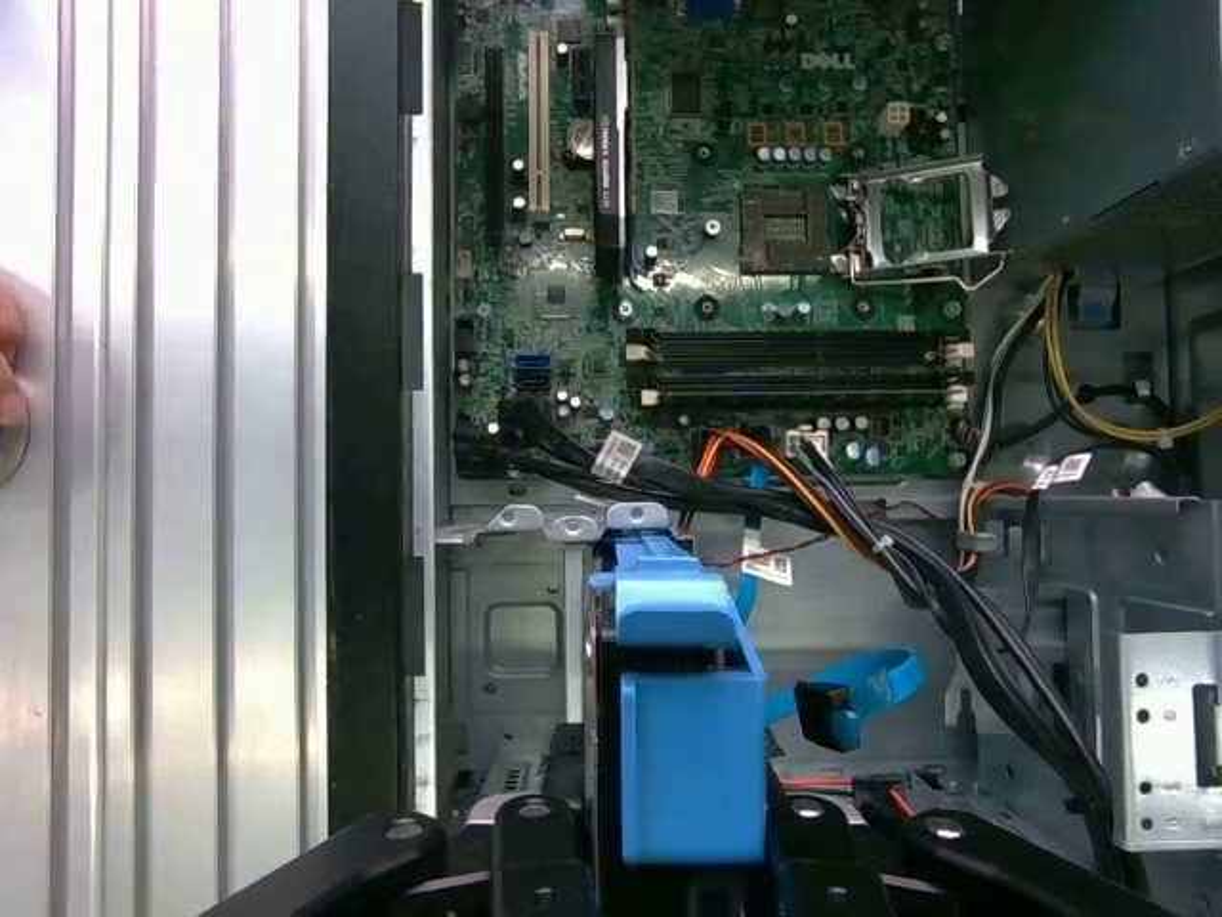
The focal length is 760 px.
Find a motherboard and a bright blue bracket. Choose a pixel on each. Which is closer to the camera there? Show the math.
Motherboard: at (680, 218), depth ≈ 36.1 cm
Bright blue bracket: at (694, 753), depth ≈ 10.7 cm
Comparison: 10.7 < 36.1
Closer: bright blue bracket
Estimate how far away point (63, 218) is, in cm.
37.4
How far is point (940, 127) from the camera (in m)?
0.362
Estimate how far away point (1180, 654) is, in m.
0.211
